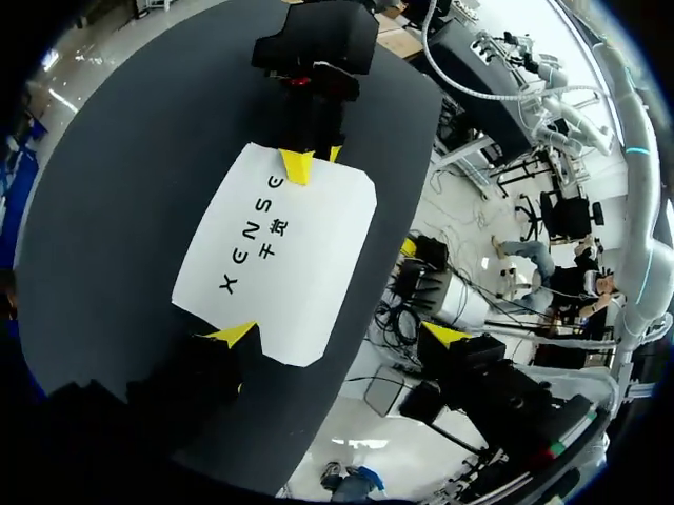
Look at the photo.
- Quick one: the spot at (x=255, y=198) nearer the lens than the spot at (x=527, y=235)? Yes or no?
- yes
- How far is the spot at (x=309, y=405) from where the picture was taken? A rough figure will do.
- 10 inches
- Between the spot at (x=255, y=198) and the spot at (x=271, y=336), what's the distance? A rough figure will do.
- 5 inches
